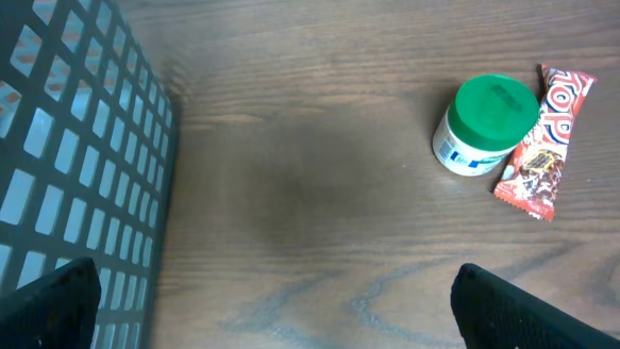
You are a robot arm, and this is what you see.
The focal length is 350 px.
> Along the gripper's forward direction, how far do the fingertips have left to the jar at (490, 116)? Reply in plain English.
The forward offset of the jar at (490, 116) from the gripper's fingertips along the tool axis is 204 mm.
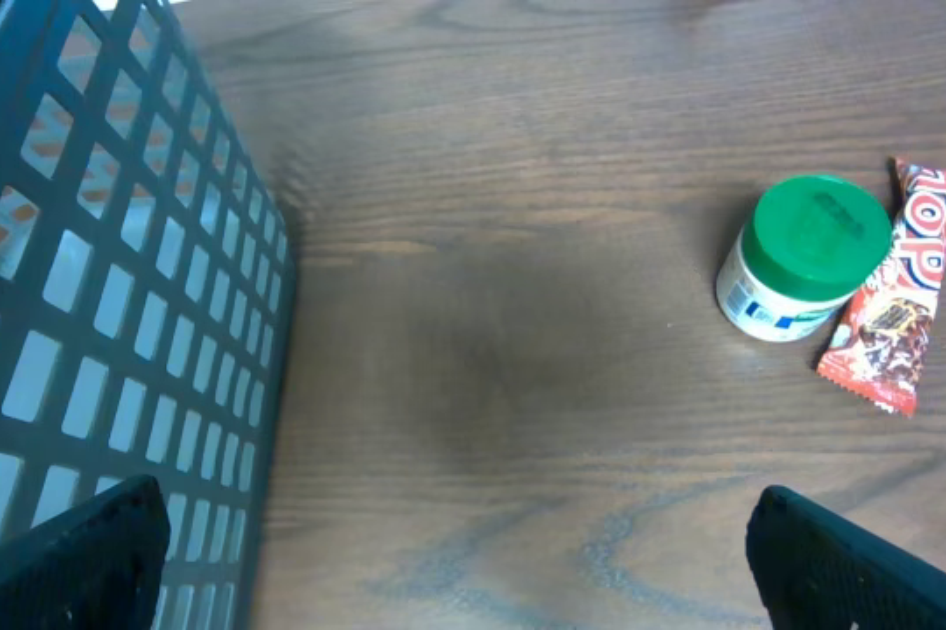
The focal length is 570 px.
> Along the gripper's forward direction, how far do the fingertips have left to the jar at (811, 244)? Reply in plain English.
The forward offset of the jar at (811, 244) from the gripper's fingertips along the tool axis is 204 mm.
